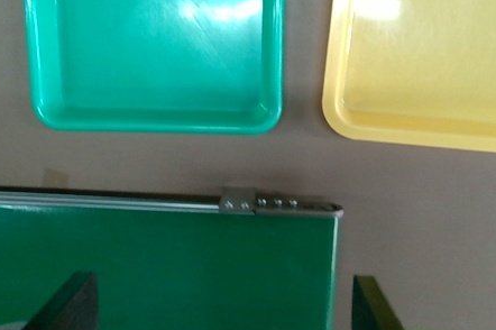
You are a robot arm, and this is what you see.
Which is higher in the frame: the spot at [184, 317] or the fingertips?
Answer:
the fingertips
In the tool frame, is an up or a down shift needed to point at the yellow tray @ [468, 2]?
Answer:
up
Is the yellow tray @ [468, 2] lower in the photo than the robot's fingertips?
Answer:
no
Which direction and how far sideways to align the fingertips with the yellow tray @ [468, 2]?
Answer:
right: 21.9 cm
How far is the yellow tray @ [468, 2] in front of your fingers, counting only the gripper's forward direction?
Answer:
27.4 cm
